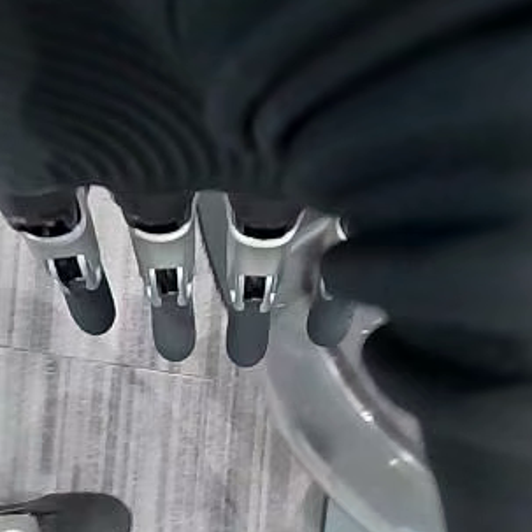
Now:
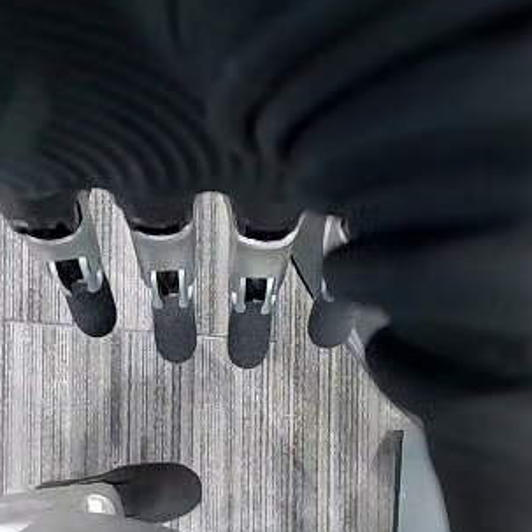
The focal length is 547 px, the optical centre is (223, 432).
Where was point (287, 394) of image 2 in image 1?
[223, 431]
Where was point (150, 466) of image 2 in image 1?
[79, 495]
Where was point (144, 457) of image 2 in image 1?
[75, 486]
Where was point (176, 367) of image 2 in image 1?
[114, 397]
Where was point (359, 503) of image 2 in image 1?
out of view
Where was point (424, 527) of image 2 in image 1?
out of view
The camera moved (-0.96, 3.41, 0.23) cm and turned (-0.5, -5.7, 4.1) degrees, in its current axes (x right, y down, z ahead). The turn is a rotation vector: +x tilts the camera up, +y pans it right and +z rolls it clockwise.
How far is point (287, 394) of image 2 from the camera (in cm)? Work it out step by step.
In image 1: (223, 431)
Lens distortion: small
With the camera's turn undone = (223, 431) rotated by (0.5, 5.7, -4.1) degrees = (277, 424)
Shift in y = 424 - 394 = 30 px
Pixels from centre = 424 - 432 = -8 px
Depth = (focal length · move down - pixels from centre · move ahead) / shift = (547 · 3.41 - (-8) · 0.23) / 30 = (1865.27 - (-1.84)) / 30 = 1867.11 / 30 = 62.2 cm
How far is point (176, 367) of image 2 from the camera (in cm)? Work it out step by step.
In image 1: (114, 397)
Lens distortion: small
With the camera's turn undone = (114, 397) rotated by (0.5, 5.7, -4.1) degrees = (167, 399)
Shift in y = 399 - 367 = 32 px
Pixels from centre = 399 - 432 = -33 px
Depth = (focal length · move down - pixels from centre · move ahead) / shift = (547 · 3.41 - (-33) · 0.23) / 32 = (1865.27 - (-7.59)) / 32 = 1872.86 / 32 = 58.5 cm
